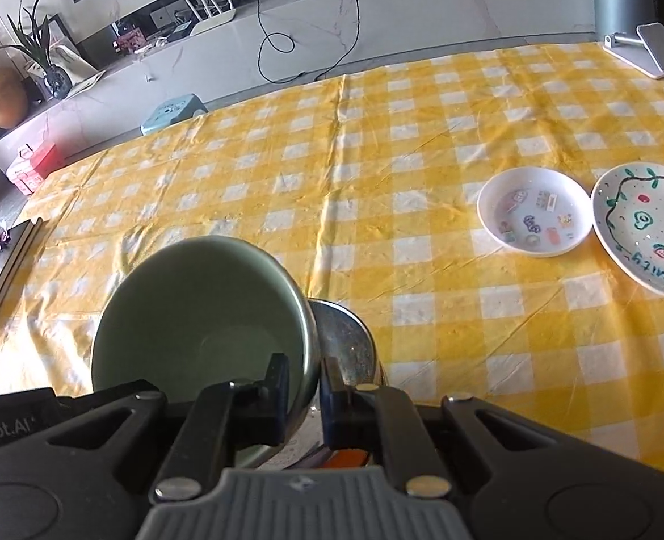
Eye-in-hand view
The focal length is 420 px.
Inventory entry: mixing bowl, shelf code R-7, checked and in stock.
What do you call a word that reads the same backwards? a palindrome
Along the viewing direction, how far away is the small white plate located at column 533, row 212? 31.9 cm from the camera.
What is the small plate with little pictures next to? It is next to another white plate with a painted design.
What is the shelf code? The shelf code is R-7.
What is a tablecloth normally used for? covering and protecting a table
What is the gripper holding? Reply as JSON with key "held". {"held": "green bowl"}
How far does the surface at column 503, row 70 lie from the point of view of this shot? Estimated at 46.9 cm.
